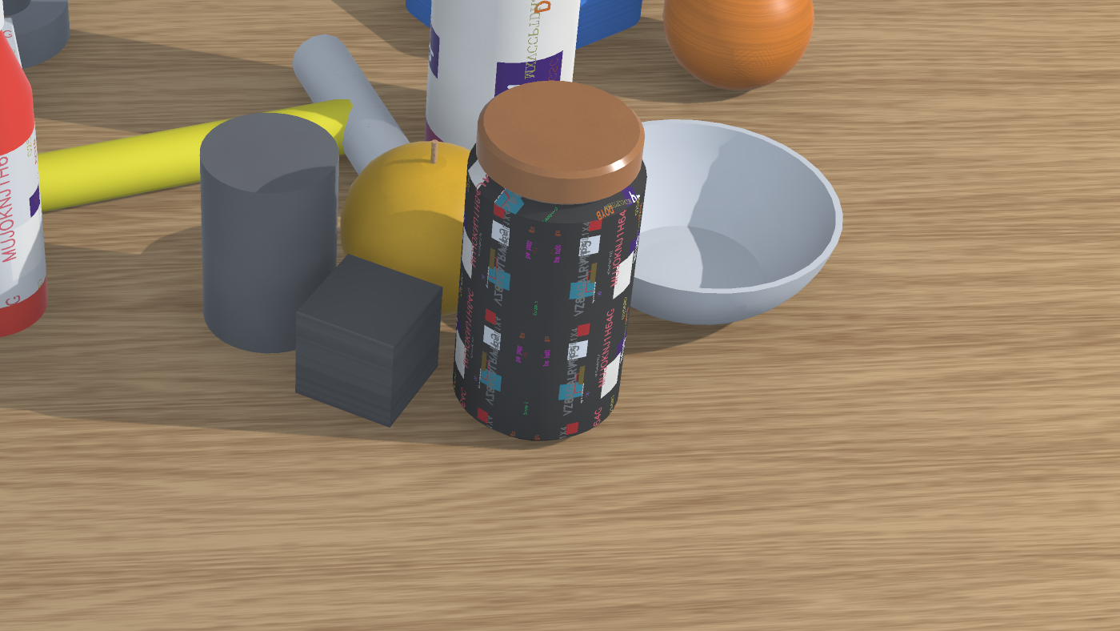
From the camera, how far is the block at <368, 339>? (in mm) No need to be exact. Looks like 878 mm.
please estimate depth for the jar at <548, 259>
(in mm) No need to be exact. Estimated at 838 mm.
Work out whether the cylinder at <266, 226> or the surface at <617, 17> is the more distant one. The surface at <617, 17>.
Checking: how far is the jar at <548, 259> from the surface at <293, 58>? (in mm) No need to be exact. My estimate is 306 mm.
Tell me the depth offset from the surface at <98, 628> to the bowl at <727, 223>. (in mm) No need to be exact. The bowl at <727, 223> sits 202 mm further back.
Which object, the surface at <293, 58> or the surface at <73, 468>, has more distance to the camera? The surface at <293, 58> is the farther one.
